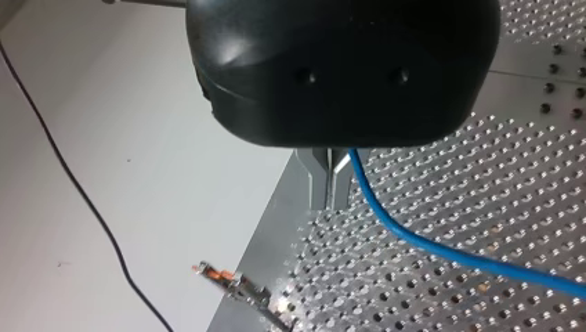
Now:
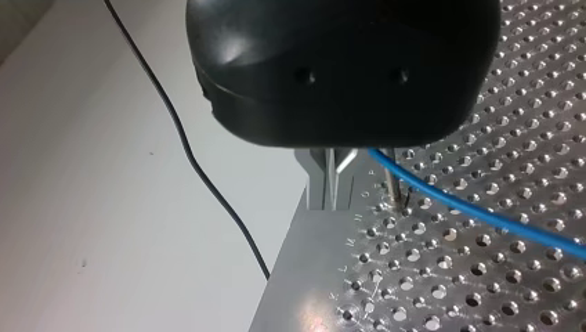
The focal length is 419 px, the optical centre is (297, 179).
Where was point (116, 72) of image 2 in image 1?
[100, 71]
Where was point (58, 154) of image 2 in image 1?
[39, 150]
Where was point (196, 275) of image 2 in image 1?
[162, 287]
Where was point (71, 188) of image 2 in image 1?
[50, 188]
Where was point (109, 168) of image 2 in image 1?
[88, 171]
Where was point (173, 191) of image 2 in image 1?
[146, 201]
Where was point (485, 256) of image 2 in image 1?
out of view
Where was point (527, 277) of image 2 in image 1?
out of view
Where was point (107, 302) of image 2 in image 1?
[78, 303]
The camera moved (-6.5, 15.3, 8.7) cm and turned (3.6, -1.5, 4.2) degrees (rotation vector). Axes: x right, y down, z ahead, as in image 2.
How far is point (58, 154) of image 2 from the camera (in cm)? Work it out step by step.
Match in image 1: (39, 150)
Lens distortion: small
Without the rotation = (39, 150) rotated by (-3.6, 1.5, -4.2) degrees = (54, 195)
Parallax in y = 195 − 154 = 41 px
Pixels from centre = 195 − 179 = 16 px
Depth = (focal length × move down − pixels from centre × move ahead) / parallax = (419 × 15.3 − 16 × 8.7) / 41 = (6410.7 − 139.2) / 41 = 6271.5 / 41 = 153.0 cm
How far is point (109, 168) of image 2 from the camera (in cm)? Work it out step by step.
Match in image 1: (88, 171)
Lens distortion: small
Without the rotation = (88, 171) rotated by (-3.6, 1.5, -4.2) degrees = (102, 212)
Parallax in y = 212 − 168 = 44 px
Pixels from centre = 212 − 179 = 33 px
Depth = (focal length × move down − pixels from centre × move ahead) / parallax = (419 × 15.3 − 33 × 8.7) / 44 = (6410.7 − 287.1) / 44 = 6123.6 / 44 = 139.2 cm
